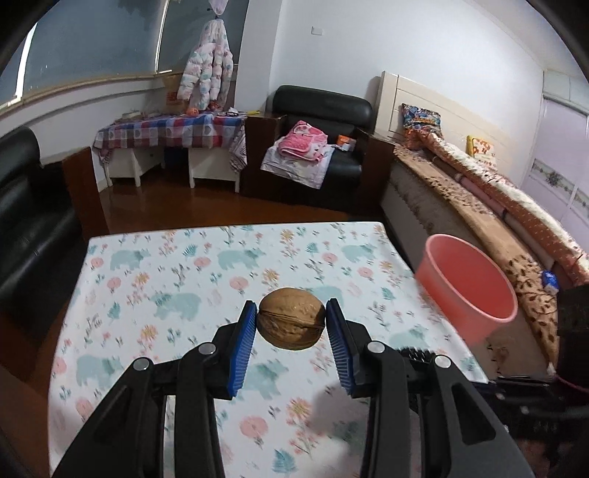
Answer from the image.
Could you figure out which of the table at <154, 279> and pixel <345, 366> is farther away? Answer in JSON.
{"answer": "table at <154, 279>"}

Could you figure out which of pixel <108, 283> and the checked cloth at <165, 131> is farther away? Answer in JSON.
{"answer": "checked cloth at <165, 131>"}

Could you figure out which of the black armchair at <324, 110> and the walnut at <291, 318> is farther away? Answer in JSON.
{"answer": "black armchair"}

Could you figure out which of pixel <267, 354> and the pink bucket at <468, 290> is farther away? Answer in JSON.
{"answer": "pink bucket at <468, 290>"}

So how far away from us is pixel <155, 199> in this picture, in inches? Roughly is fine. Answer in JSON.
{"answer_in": 54}

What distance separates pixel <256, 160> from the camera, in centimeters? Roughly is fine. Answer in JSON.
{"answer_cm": 131}

